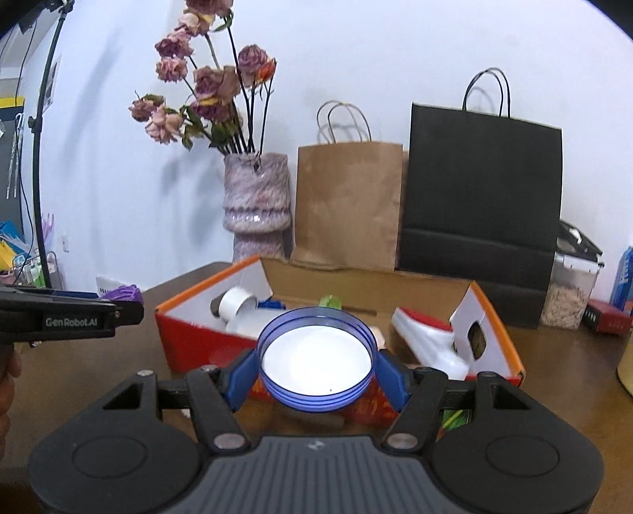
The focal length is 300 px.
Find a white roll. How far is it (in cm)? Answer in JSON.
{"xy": [236, 300], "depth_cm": 32.6}
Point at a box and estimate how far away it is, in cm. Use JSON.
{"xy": [194, 338], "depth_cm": 24.2}
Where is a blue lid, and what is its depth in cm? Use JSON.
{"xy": [308, 316], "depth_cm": 16.3}
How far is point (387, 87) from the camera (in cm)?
45.1
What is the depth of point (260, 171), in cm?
47.9
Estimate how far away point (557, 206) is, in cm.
31.6
